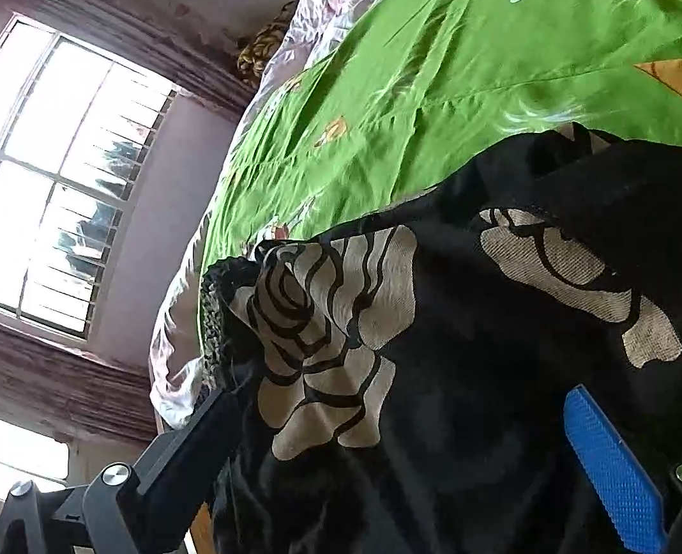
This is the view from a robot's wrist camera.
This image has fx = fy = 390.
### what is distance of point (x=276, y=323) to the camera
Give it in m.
0.219 metres

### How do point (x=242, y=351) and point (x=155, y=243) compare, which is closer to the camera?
point (x=242, y=351)

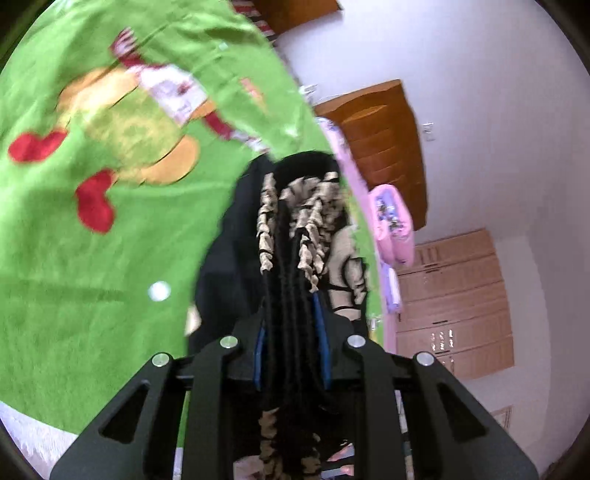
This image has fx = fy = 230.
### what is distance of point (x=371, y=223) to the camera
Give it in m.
1.539 metres

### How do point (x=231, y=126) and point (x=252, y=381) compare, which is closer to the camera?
point (x=252, y=381)

